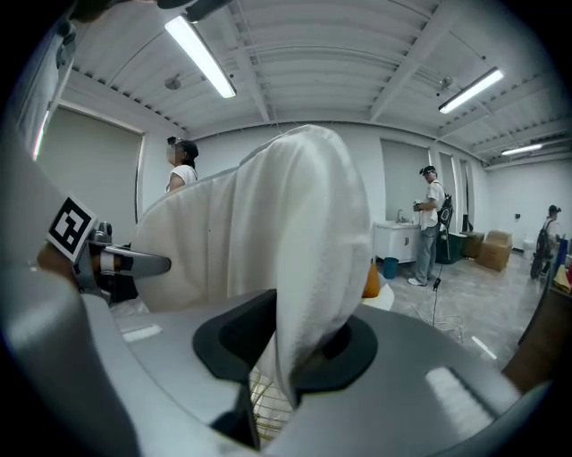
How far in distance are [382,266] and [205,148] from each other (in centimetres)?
401.6

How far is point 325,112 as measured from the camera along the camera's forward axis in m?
1.870

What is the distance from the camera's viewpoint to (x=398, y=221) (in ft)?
6.727

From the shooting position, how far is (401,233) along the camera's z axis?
5.663ft

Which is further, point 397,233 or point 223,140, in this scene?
point 223,140

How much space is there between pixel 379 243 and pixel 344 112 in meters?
2.350

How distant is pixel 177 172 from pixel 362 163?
2.537m

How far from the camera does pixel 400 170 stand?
6.672 feet

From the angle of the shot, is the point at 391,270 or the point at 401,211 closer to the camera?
the point at 391,270

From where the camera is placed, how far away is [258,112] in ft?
6.301

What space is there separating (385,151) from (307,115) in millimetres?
1567

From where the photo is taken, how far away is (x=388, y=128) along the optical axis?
1.924 meters

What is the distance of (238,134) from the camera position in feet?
7.125

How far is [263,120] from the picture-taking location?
6.568 feet

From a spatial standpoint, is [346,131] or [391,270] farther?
[346,131]

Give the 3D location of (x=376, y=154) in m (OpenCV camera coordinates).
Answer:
(1.567, -1.291, 2.017)

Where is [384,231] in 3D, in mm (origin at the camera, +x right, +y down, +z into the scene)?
(1522, 86, 1900)
